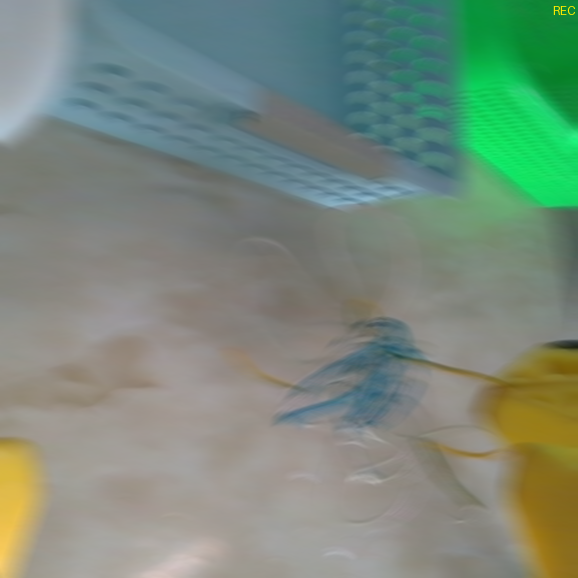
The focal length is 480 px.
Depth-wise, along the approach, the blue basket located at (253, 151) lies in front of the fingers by 15.8 centimeters.
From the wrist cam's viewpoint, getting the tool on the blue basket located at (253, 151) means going up.
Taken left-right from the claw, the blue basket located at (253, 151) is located 0.9 centimeters to the left.
